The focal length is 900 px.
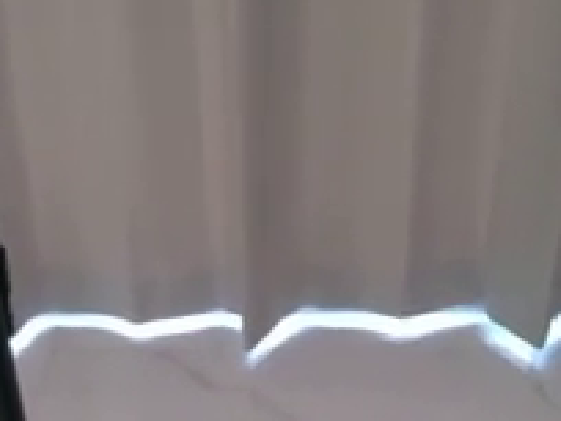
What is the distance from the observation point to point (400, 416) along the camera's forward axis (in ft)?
4.05

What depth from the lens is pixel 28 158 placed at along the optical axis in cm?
130.9

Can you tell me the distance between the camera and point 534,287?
4.426 ft

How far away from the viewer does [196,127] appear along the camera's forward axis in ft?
4.23

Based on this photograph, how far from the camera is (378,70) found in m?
1.26

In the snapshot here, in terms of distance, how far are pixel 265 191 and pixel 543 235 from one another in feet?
1.32

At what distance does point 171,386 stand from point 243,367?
4.54 inches

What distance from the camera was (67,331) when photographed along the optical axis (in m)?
1.42

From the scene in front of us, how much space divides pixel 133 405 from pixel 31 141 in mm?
418

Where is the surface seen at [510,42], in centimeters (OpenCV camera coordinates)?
(30.3, -21.9, 124.8)

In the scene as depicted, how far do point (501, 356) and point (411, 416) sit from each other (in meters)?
0.22

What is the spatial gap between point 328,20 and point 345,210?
287 millimetres

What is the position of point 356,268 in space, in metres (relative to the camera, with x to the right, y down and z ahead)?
(0.118, 0.094, 1.411)

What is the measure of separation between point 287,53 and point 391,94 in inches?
6.16

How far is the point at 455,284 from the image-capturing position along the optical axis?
4.675ft

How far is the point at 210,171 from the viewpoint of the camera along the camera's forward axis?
1315mm

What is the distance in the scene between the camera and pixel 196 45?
4.064 ft

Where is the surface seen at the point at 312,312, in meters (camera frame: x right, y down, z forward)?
(0.051, 0.166, 1.433)
